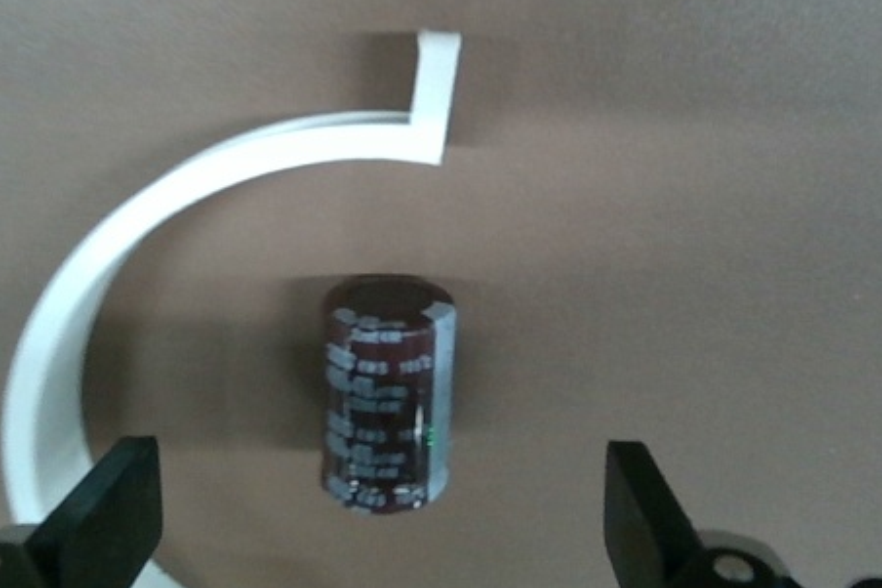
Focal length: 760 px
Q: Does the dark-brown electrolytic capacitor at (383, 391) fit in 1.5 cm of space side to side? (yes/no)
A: No.
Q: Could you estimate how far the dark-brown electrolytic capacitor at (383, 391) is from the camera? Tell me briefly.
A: Depth: 16 cm.
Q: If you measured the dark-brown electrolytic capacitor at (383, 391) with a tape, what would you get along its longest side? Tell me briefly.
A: Approximately 5 cm.
